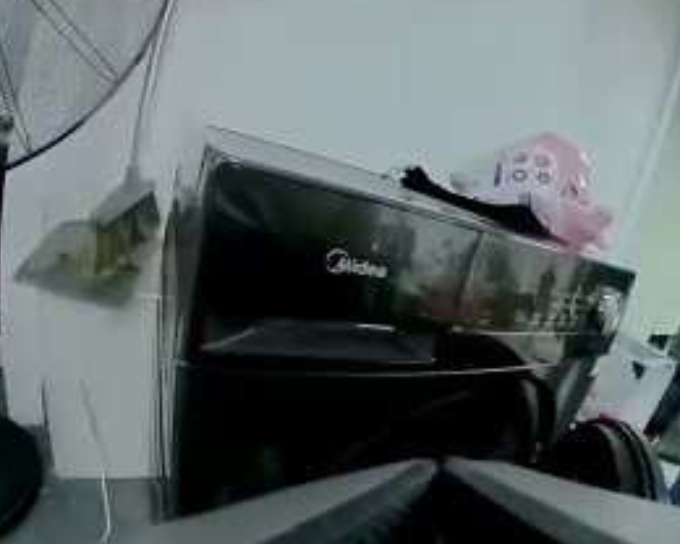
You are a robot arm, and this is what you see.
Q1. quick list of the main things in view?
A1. black Midea appliance, pink and white plastic bag, black cloth-like item, brush, dustpan, part of a fan, gripper jaws

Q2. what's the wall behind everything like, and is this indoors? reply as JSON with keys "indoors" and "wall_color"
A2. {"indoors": true, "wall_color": "white"}

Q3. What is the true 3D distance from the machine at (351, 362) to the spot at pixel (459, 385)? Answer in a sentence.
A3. That's roughly 0.129 m.

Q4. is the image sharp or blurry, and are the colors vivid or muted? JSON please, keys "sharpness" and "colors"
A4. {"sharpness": "blurry", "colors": "muted"}

